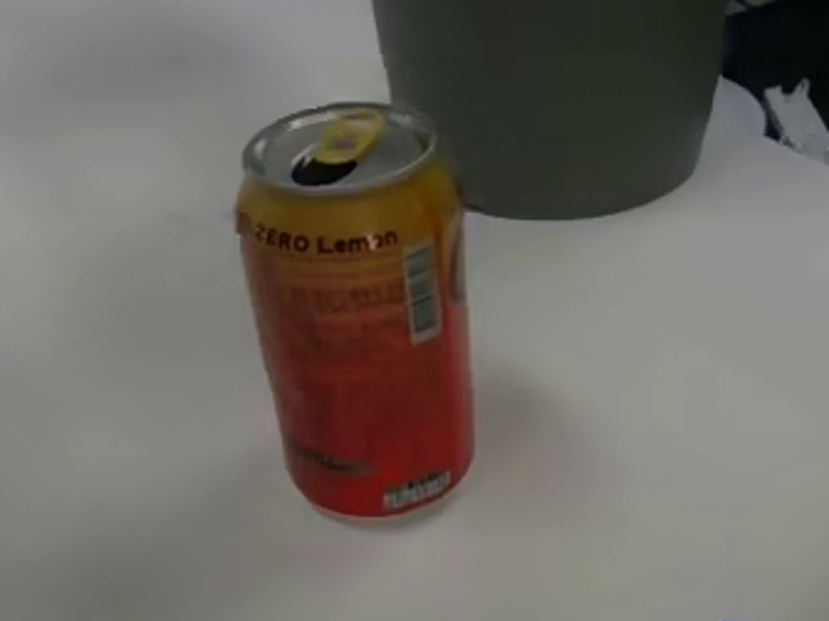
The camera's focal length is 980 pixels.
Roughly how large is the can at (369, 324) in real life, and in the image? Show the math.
True span ≈ 12.7 cm
Edge pixels: (326, 107), (407, 513)
Apparent span = √((407 - 326)² + (513 - 107)²) = 414 px
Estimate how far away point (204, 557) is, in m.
0.322
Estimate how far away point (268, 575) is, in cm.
31.3
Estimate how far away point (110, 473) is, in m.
0.359
